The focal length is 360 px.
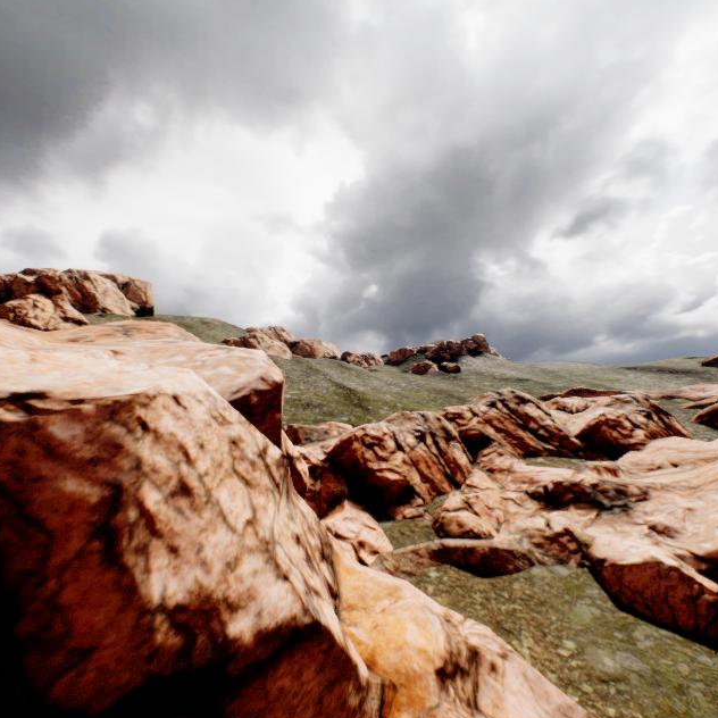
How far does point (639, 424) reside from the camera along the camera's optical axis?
141 feet

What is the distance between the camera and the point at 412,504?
30.2 metres

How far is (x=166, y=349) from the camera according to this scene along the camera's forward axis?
1658 centimetres

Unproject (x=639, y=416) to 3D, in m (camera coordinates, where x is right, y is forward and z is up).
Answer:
(33.83, 43.88, -7.05)

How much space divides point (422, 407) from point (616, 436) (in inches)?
1115

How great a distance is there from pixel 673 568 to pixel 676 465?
69.1 feet

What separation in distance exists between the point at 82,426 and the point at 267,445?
4951mm

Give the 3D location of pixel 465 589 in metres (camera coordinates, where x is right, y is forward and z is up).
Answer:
(6.28, 21.43, -13.64)

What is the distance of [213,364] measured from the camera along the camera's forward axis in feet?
49.7

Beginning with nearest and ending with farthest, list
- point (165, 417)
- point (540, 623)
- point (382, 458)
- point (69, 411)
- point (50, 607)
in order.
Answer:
1. point (50, 607)
2. point (69, 411)
3. point (165, 417)
4. point (540, 623)
5. point (382, 458)

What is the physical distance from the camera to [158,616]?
232 inches

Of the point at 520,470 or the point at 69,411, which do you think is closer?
the point at 69,411

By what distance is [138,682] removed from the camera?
18.4ft

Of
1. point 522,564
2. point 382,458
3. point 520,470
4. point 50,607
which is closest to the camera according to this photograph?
point 50,607

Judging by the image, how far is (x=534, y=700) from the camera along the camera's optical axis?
37.7 feet

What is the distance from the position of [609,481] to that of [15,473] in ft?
119

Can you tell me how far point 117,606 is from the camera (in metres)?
5.81

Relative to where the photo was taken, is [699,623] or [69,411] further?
[699,623]

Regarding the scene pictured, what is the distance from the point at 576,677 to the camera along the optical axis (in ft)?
52.1

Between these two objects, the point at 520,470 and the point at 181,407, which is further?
the point at 520,470

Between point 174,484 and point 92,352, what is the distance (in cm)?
988

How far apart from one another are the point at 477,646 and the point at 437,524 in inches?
622

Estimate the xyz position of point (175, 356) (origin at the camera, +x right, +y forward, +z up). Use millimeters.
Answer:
(-8021, 15900, 82)
